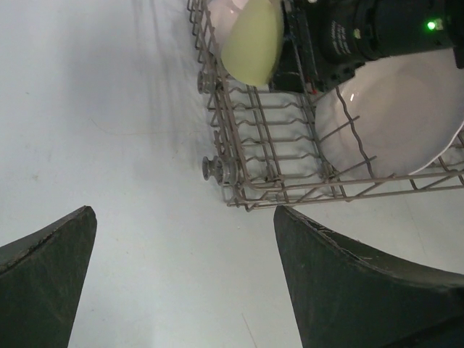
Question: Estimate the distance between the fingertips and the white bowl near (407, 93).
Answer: 359 millimeters

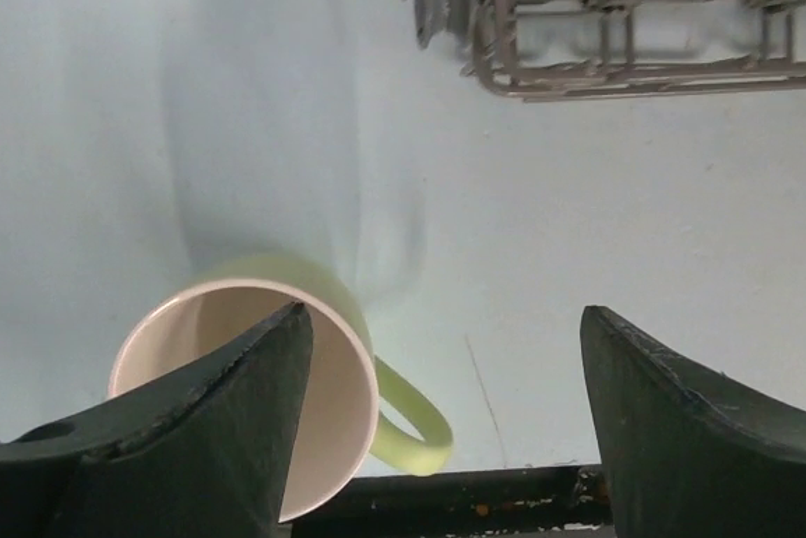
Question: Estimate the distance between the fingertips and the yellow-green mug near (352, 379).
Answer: 67 millimeters

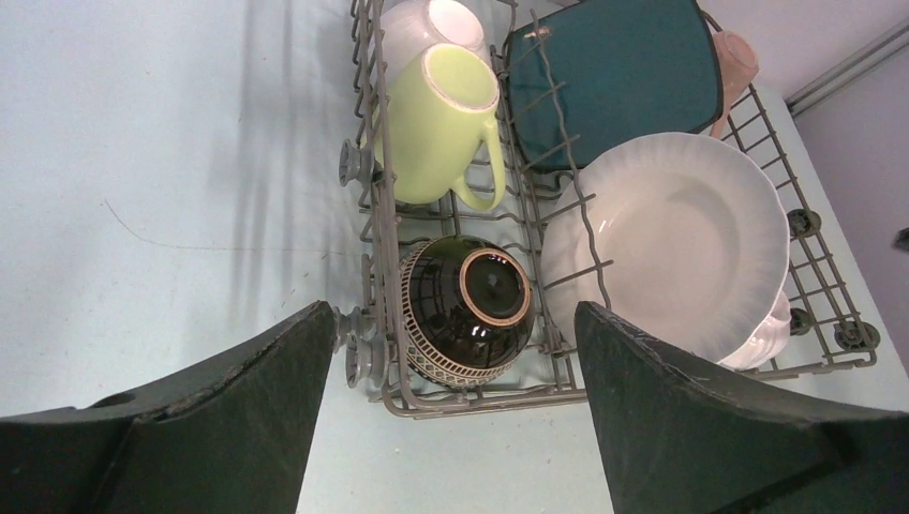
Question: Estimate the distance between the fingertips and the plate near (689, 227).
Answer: 246 millimeters

